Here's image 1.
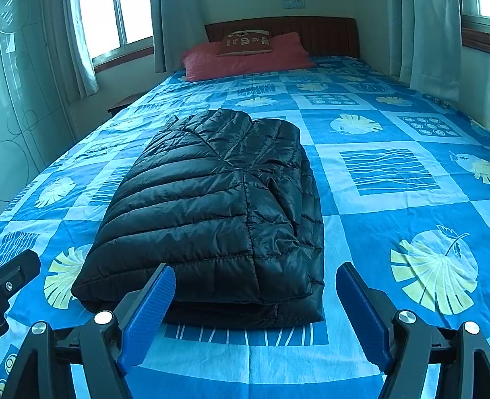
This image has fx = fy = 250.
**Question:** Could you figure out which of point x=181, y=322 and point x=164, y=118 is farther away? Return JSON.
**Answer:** {"estimate": "point x=164, y=118"}

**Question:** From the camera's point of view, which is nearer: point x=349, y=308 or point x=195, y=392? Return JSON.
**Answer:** {"estimate": "point x=349, y=308"}

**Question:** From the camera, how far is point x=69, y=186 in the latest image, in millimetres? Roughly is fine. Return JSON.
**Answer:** {"estimate_mm": 481}

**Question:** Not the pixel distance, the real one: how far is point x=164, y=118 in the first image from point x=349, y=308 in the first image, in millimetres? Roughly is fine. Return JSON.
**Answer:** {"estimate_mm": 837}

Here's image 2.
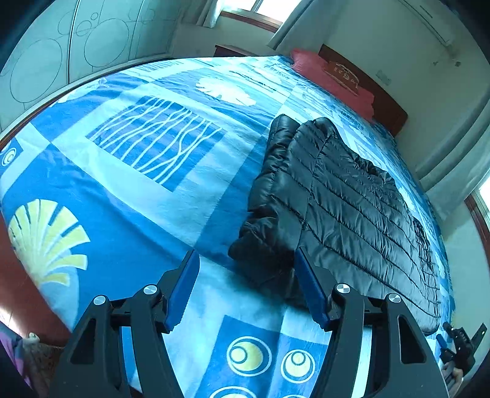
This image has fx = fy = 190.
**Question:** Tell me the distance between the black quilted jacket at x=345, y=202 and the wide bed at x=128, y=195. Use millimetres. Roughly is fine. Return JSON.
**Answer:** {"estimate_mm": 229}

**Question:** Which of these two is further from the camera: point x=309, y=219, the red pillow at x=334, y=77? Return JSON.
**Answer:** {"estimate": "red pillow at x=334, y=77"}

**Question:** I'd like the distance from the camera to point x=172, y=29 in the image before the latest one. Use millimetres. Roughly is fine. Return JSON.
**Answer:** {"estimate_mm": 1482}

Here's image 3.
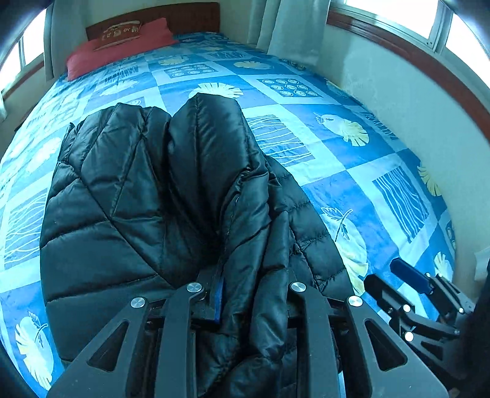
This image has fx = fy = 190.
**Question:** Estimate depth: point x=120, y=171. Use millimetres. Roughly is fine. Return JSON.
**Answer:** {"estimate_mm": 150}

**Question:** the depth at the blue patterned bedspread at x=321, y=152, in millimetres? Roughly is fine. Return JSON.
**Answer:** {"estimate_mm": 312}

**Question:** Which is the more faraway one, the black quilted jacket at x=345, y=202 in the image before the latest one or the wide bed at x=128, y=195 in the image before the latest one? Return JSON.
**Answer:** {"estimate": "black quilted jacket"}

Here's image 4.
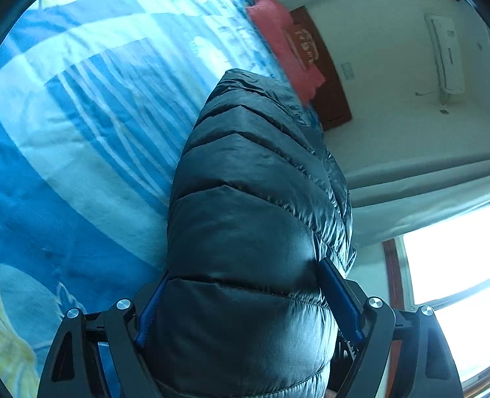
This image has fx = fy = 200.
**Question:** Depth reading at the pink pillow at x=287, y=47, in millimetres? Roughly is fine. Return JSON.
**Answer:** {"estimate_mm": 945}

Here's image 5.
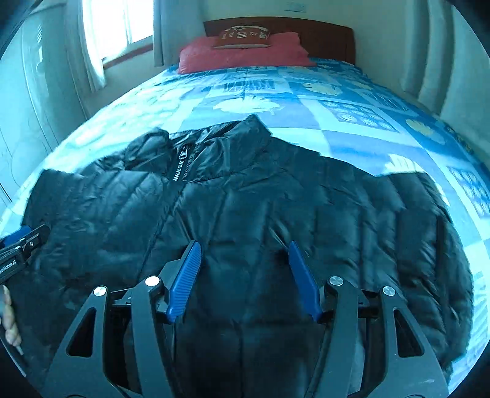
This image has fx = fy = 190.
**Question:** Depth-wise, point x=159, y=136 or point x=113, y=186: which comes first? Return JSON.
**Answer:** {"estimate": "point x=113, y=186"}

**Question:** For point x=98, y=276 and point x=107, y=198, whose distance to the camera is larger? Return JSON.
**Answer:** {"estimate": "point x=107, y=198"}

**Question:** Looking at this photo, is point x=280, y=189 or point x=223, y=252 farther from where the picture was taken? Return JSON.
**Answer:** {"estimate": "point x=280, y=189"}

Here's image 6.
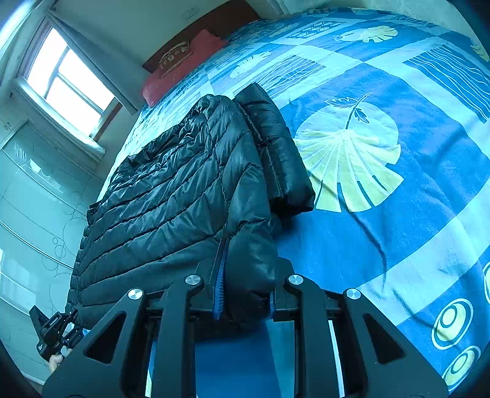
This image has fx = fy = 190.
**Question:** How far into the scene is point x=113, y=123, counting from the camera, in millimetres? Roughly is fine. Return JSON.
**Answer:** {"estimate_mm": 1656}

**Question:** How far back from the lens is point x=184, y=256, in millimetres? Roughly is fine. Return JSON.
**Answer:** {"estimate_mm": 139}

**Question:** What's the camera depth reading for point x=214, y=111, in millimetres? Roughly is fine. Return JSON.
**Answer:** {"estimate_mm": 209}

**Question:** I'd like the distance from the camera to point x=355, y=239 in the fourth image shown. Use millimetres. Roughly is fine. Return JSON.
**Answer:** {"estimate_mm": 810}

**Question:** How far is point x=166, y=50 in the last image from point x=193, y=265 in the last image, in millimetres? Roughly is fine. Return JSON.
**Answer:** {"estimate_mm": 1925}

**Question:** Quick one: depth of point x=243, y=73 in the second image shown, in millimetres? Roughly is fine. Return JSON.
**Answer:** {"estimate_mm": 502}

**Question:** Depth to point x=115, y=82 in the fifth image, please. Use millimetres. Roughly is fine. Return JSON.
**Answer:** {"estimate_mm": 1258}

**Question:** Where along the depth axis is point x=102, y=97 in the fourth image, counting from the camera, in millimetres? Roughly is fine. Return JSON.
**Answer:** {"estimate_mm": 107}

